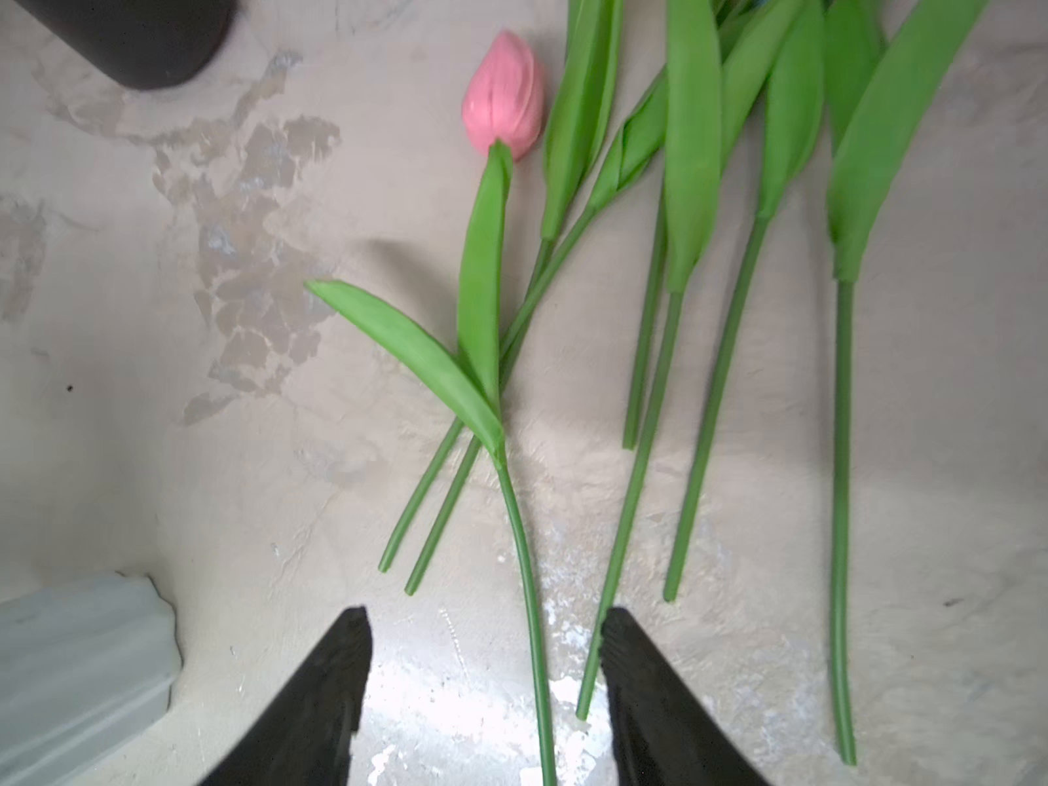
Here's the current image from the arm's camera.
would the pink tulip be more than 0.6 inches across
yes

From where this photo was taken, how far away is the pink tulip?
7.2 inches

